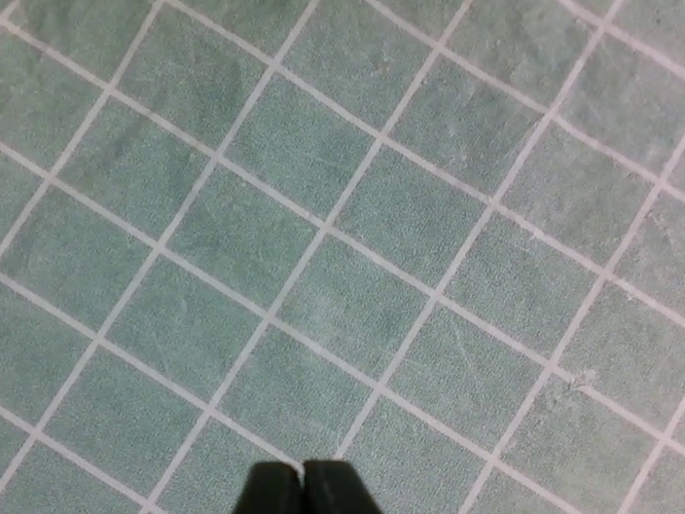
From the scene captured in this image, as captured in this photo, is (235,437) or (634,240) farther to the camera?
(634,240)

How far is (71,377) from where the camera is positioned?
31.0 centimetres

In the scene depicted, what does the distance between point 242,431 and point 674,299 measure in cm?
16.5

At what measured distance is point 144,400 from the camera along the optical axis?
31.1 cm

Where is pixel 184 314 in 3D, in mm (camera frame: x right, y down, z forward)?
(-57, 21, 316)

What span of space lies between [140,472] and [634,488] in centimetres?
17.7

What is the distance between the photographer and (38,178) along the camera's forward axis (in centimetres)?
31.9

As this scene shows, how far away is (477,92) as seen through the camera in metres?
0.34

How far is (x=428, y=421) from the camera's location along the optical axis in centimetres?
31.9

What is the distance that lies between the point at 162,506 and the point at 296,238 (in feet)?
0.35

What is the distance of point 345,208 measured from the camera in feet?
1.07

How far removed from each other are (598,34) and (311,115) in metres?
0.11

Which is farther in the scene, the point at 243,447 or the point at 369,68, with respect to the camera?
the point at 369,68

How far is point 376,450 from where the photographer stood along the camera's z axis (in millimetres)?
316

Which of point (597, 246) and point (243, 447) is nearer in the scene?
point (243, 447)

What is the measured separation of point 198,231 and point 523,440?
14.0 cm

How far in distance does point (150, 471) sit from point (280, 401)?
0.174 ft

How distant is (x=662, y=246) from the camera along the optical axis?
13.20 inches

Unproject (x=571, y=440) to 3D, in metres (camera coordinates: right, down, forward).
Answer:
(0.082, 0.066, 0.322)

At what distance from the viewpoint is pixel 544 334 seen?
32.7cm

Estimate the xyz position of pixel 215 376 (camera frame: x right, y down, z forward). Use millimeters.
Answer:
(-46, 43, 314)
